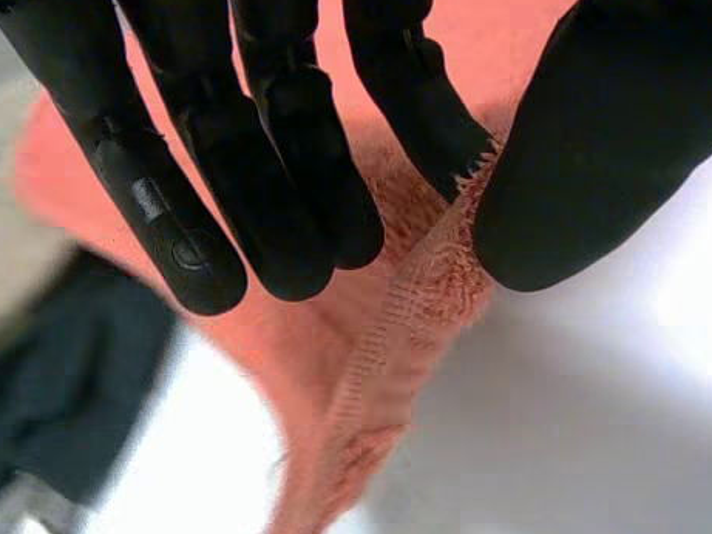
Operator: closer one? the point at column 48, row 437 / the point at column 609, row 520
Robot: the point at column 609, row 520
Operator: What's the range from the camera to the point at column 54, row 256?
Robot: Approximately 14.9 inches.
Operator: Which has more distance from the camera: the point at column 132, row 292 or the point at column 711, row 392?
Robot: The point at column 132, row 292.
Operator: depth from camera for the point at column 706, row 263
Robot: 9.4 inches or so.
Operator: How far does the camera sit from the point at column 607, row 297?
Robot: Roughly 9.9 inches from the viewpoint.
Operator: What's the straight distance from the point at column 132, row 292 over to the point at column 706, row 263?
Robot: My estimate is 12.0 inches.
